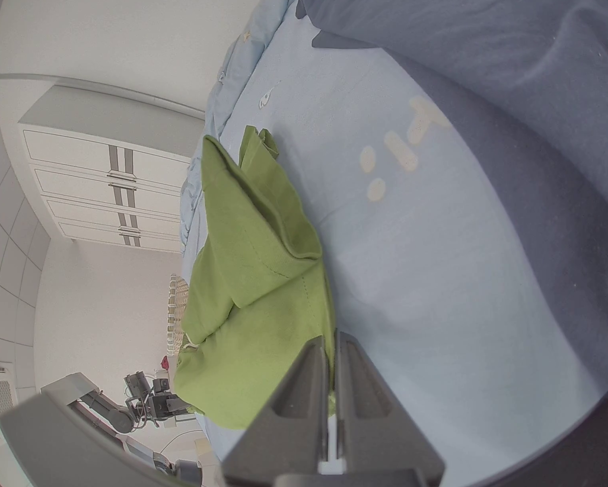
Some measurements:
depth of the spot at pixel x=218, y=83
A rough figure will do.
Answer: approximately 23 in
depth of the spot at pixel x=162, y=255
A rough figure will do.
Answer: approximately 94 in
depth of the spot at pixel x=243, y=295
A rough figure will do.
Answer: approximately 6 in
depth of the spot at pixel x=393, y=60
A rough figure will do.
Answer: approximately 3 in
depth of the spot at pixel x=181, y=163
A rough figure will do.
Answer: approximately 51 in
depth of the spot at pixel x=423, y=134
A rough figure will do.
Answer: approximately 3 in
